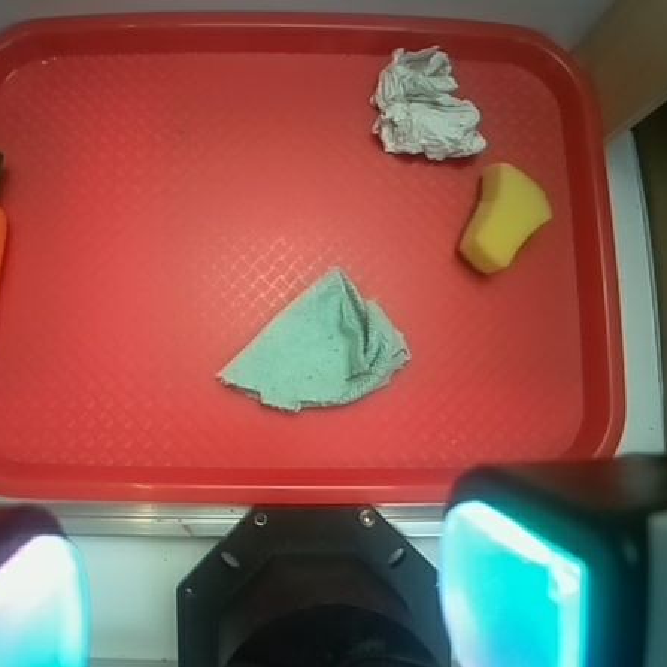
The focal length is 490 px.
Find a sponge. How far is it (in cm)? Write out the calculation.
Pixel: (503, 218)
Endpoints: (461, 256), (531, 178)
Span in the image = √((531 - 461)² + (256 - 178)²) = 105 px
Actual span ≈ 6.1 cm
Depth = focal length · actual span / span in the image = 490 · 6.1 / 105 = 28.5 cm
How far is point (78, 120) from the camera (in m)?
0.312
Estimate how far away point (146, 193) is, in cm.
30.7
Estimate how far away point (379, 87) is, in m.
0.306
